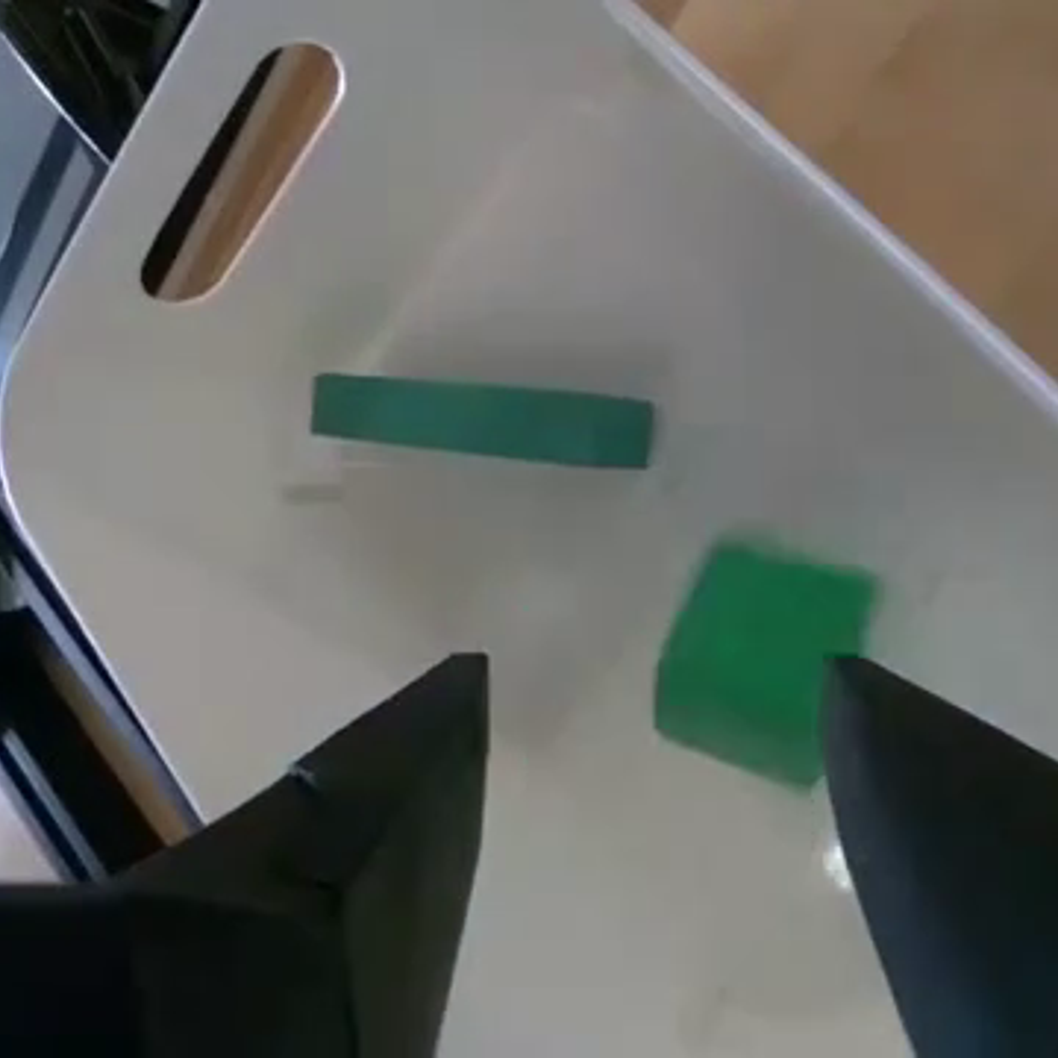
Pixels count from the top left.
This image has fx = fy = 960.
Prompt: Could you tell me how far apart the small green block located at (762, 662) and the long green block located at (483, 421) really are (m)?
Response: approx. 0.075 m

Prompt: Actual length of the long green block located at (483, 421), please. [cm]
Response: approx. 7.5 cm

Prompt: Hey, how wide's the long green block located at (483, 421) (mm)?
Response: approx. 16 mm

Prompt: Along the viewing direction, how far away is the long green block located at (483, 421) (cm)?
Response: approx. 19.8 cm

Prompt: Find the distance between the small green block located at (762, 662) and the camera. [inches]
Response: approx. 7.4 in

